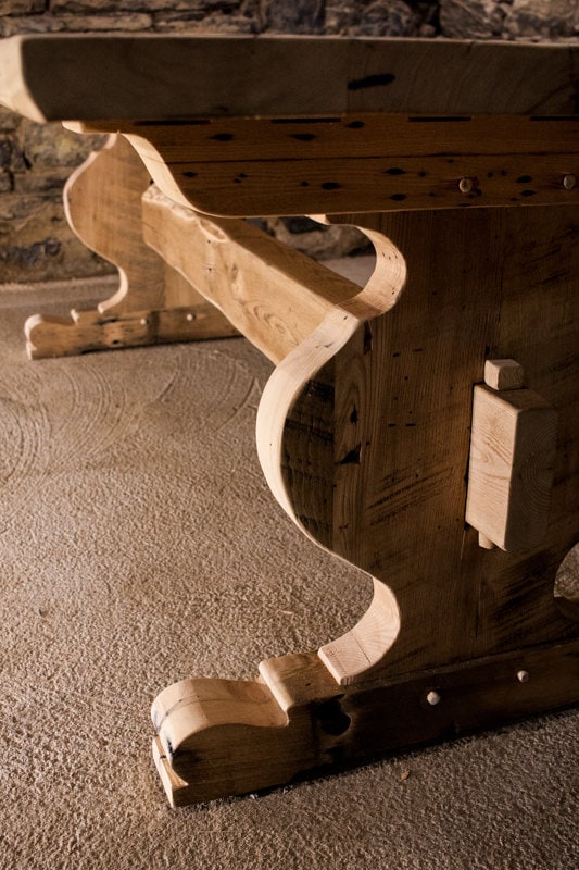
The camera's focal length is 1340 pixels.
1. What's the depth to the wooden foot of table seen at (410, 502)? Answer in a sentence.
The camera is separated from the wooden foot of table seen at (410, 502) by 1.48 m.
